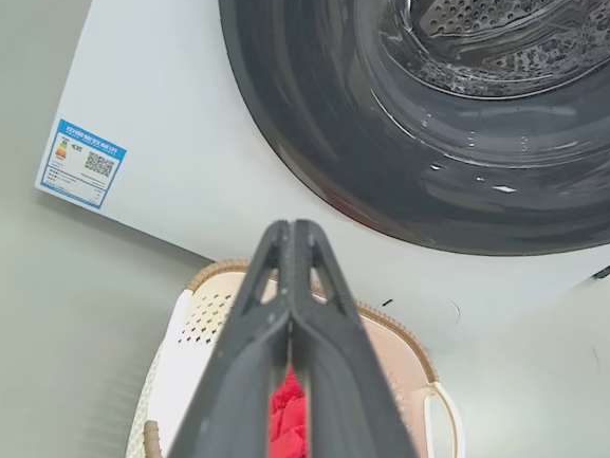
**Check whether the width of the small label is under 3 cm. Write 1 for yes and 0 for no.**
0

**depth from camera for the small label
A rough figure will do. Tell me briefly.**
Approximately 52 cm.

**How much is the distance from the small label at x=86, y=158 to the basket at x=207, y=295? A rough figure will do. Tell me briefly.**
I get 19 cm.

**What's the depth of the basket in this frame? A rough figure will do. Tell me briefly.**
The basket sits about 49 cm away.

